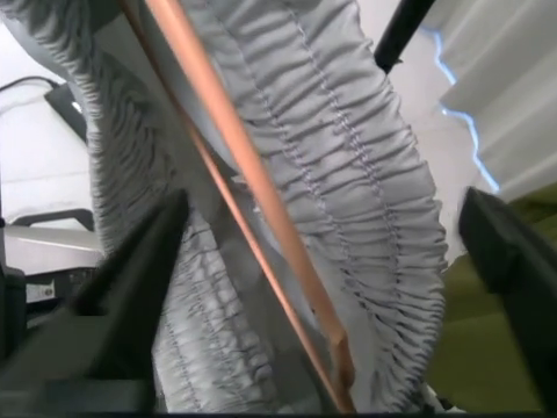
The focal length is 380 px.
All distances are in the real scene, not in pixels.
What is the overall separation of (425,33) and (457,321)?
1311 millimetres

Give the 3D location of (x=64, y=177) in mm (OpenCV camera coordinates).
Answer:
(-612, -92, 1095)

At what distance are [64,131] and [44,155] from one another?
3.47 inches

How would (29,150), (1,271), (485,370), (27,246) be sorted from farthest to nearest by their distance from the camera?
1. (29,150)
2. (27,246)
3. (485,370)
4. (1,271)

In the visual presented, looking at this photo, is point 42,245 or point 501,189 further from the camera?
point 501,189

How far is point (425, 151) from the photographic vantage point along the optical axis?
1319 millimetres

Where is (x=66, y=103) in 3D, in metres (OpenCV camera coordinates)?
(-0.625, -0.310, 1.127)

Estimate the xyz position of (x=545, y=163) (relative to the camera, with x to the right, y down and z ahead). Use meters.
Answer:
(0.791, -0.136, 1.065)

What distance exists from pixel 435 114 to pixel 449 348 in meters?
1.059

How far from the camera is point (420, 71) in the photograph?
1.437 metres

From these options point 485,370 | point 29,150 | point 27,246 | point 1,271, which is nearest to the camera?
point 1,271

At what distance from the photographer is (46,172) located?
1089 mm

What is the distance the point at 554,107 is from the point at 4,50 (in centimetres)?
163.9

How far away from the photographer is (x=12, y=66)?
3.804ft

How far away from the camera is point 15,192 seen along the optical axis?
105.7 centimetres

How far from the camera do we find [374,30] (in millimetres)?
1442

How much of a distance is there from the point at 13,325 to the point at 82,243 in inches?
18.15

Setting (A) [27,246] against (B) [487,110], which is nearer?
(A) [27,246]

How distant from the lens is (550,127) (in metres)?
1.038

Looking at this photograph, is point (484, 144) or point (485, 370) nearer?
point (485, 370)

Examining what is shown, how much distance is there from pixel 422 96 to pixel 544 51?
430mm

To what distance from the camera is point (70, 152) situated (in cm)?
112.0

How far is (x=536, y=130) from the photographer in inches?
42.59
